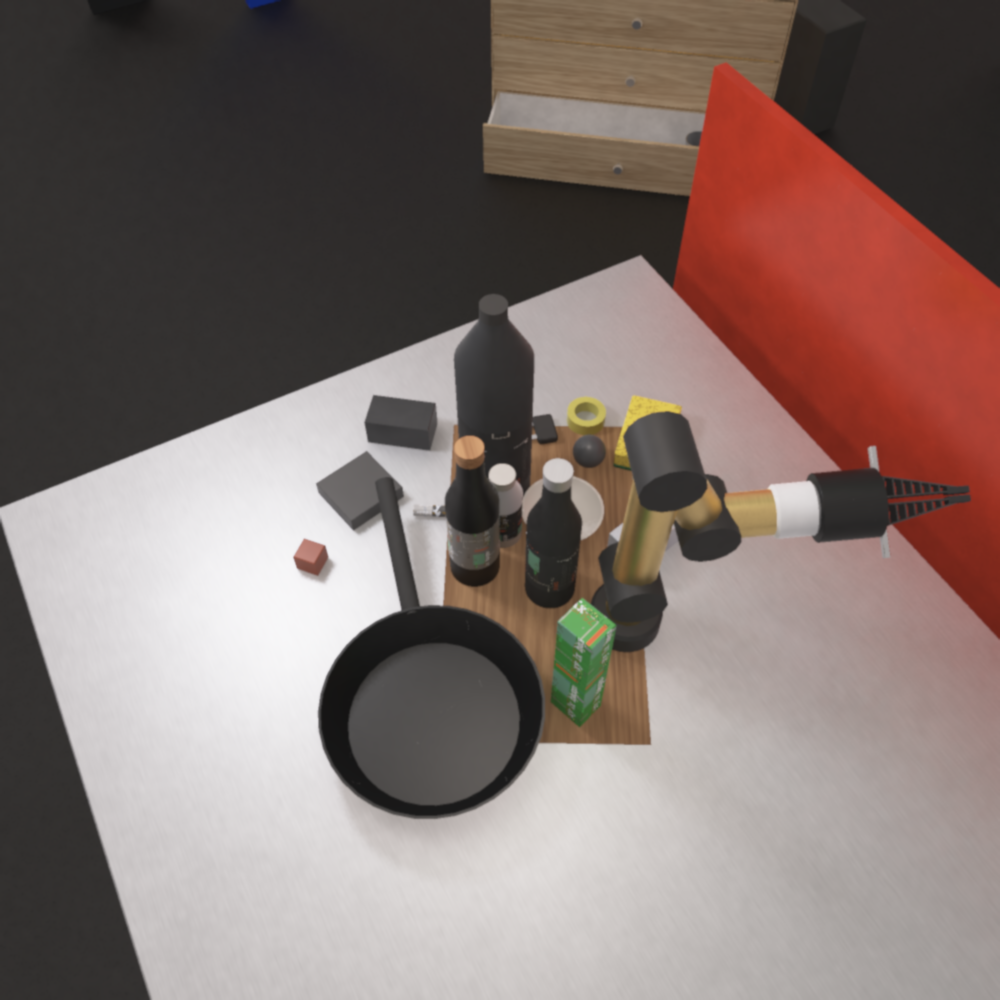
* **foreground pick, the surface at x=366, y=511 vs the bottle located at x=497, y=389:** bottle located at x=497, y=389
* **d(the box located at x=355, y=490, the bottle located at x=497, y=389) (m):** 0.3
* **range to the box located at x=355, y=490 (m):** 1.2
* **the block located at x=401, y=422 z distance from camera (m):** 1.3
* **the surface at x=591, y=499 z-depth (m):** 1.2
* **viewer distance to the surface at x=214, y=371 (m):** 2.5
